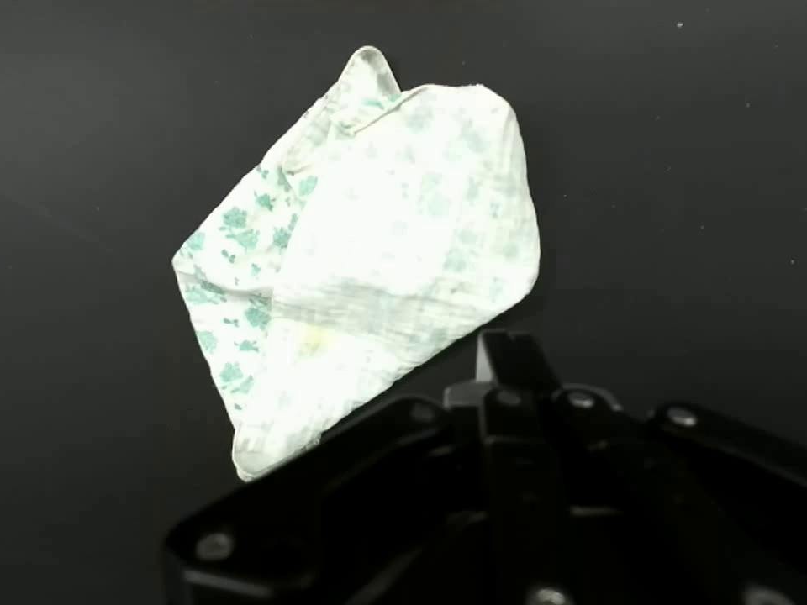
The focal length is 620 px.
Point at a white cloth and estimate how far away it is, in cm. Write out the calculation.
Location: (363, 250)
Edges: (198, 342), (516, 121)
Apparent size = sqrt((516 - 198)**2 + (342 - 121)**2) = 387 px
Actual size ~ 22.8 cm
Distance from the camera = focal length * actual size / apparent size = 620 * 22.8 / 387 = 36.5 cm
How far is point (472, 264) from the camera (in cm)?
33.8
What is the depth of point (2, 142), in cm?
38.1
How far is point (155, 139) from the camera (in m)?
0.38
